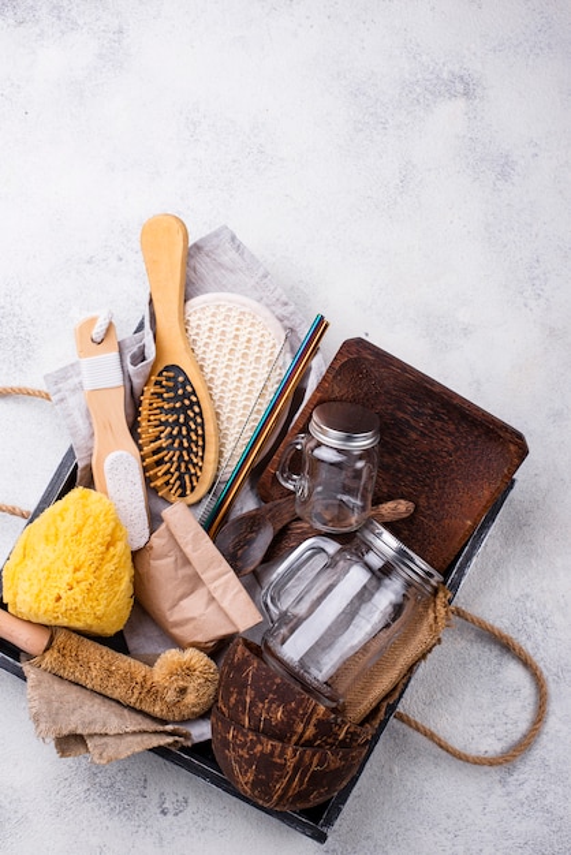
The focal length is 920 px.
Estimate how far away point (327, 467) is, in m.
0.78
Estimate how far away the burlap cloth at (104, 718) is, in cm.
74.3
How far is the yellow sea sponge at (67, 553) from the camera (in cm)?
74.6
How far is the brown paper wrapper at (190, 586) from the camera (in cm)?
79.9
